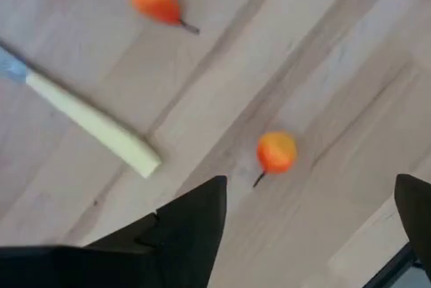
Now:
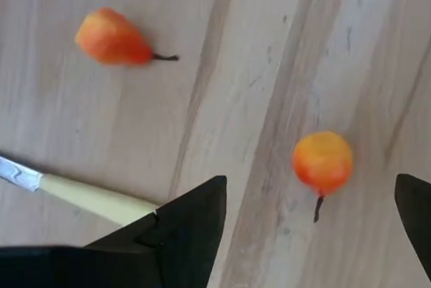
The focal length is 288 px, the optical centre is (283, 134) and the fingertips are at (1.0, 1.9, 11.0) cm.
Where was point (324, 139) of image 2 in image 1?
[283, 140]
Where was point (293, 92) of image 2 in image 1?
[274, 96]
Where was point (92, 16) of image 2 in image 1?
out of view
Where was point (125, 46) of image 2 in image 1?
[164, 8]
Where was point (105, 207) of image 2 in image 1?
[87, 121]
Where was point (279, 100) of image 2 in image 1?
[262, 98]
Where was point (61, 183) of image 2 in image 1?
[50, 86]
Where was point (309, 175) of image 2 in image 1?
[265, 158]
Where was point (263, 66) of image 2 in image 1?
[261, 69]
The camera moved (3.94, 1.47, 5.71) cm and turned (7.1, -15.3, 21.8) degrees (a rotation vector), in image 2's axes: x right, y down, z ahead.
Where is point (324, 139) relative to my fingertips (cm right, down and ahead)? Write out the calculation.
Match in image 1: (283, 140)
Lens distortion: small
With the camera's turn undone = (283, 140) rotated by (-7.1, 15.3, -21.8) degrees = (370, 161)
Shift in x = 370 - 324 = 46 px
Pixels from centre = 370 - 283 = 87 px
Depth = (focal length * move right - pixels from centre * move ahead) / shift = (288 * 3.94 - 87 * 5.71) / 46 = (1134.72 - 496.77) / 46 = 637.95 / 46 = 13.9 cm
Right of the camera = (x - centre x) * depth / focal length = (324 - 283) * 13.9 / 288 = 2.0 cm
Down from the camera = (y - centre y) * depth / focal length = (139 - 134) * 13.9 / 288 = 0.2 cm
From the fingertips = (right, down, depth) - fingertips = (2.0, 0.2, 13.9) - (1.0, 1.9, 11.0) = (1.0, -1.7, 2.9) cm
If I closed now, would that point be between the fingertips? no
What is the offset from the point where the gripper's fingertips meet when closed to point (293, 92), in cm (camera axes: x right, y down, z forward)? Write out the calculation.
Match in image 1: (274, 96)
Lens distortion: small
With the camera's turn undone = (274, 96) rotated by (-7.1, 15.3, -21.8) degrees = (343, 122)
Shift in x = 343 - 293 = 50 px
Pixels from centre = 343 - 283 = 60 px
Depth = (focal length * move right - pixels from centre * move ahead) / shift = (288 * 3.94 - 60 * 5.71) / 50 = (1134.72 - 342.6) / 50 = 792.12 / 50 = 15.8 cm
Right of the camera = (x - centre x) * depth / focal length = (293 - 283) * 15.8 / 288 = 0.5 cm
Down from the camera = (y - centre y) * depth / focal length = (92 - 134) * 15.8 / 288 = -2.3 cm
From the fingertips = (right, down, depth) - fingertips = (0.5, -2.3, 15.8) - (1.0, 1.9, 11.0) = (-0.5, -4.2, 4.8) cm
If I closed now, would that point be between the fingertips? no
